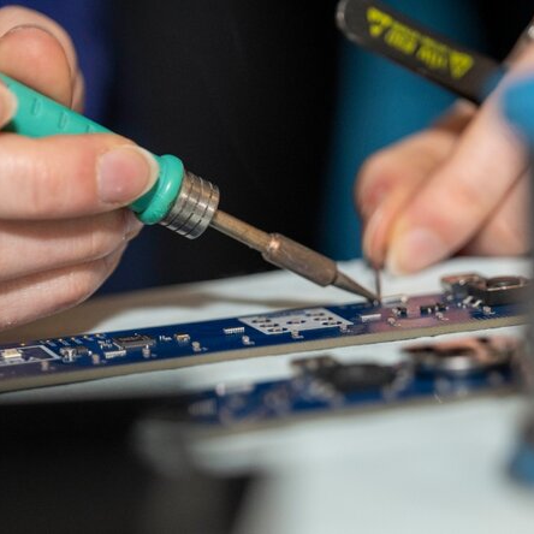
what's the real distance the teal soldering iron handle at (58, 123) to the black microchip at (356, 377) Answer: 11.0 cm
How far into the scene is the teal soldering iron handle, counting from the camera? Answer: 40.8 cm.
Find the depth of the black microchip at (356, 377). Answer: Its depth is about 34.1 cm.
